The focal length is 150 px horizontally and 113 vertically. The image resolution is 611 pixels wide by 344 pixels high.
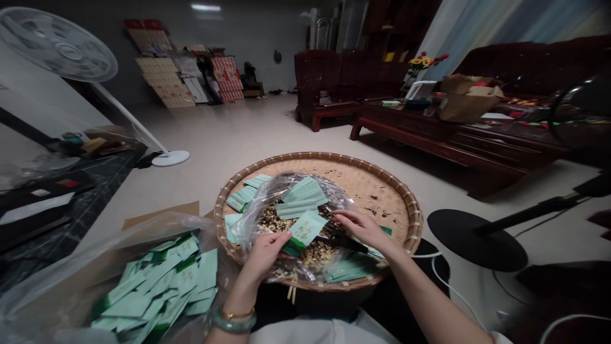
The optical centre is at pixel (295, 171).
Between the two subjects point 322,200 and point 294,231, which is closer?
point 294,231

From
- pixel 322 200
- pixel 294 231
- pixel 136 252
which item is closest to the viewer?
pixel 294 231

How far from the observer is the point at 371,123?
1536mm

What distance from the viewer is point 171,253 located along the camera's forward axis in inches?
20.81

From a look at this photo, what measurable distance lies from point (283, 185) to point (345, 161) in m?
0.418

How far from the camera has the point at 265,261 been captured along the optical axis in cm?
26.4

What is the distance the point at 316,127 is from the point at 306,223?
191.2 centimetres

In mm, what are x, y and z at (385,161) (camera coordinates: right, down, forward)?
(979, -143, 1613)

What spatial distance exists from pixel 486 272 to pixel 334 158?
104.3 centimetres

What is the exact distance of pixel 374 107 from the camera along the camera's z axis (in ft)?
5.039

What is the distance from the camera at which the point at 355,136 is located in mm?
1804

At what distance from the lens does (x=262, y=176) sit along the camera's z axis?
0.717 metres

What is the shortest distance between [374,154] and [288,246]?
5.791ft

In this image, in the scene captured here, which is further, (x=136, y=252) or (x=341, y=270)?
(x=136, y=252)

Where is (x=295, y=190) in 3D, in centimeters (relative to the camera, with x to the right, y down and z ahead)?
(0.2, 7.5, 44.6)

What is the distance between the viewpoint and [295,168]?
785mm

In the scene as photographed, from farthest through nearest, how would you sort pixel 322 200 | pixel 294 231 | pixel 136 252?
pixel 136 252
pixel 322 200
pixel 294 231

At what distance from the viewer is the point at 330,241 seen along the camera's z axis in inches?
15.41

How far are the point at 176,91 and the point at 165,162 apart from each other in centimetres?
335.2

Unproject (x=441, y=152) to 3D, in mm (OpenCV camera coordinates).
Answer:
(1122, -197, 1141)

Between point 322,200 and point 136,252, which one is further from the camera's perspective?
point 136,252

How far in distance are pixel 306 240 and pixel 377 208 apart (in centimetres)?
35.1

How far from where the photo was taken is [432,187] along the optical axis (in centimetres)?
123.2
